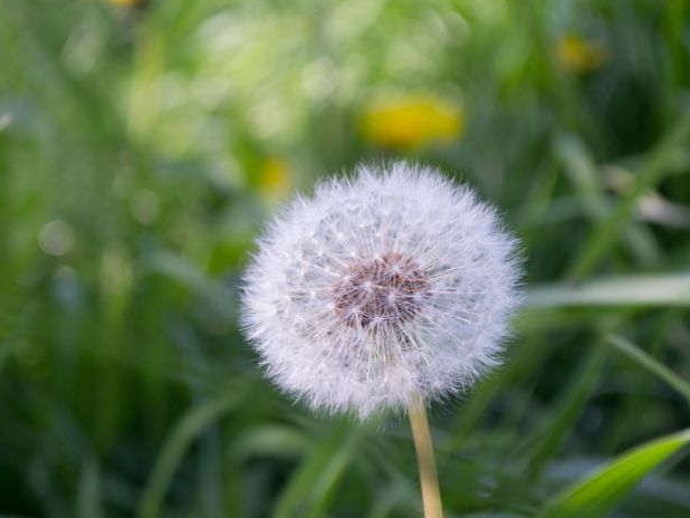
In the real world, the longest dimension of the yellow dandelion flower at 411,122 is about 0.033 m.
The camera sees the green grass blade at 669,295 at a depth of 0.345 m.
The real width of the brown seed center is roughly 0.015 m.
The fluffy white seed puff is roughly 0.043 m across.
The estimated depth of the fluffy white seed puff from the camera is 0.261 m.
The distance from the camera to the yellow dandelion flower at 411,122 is 0.532 m.
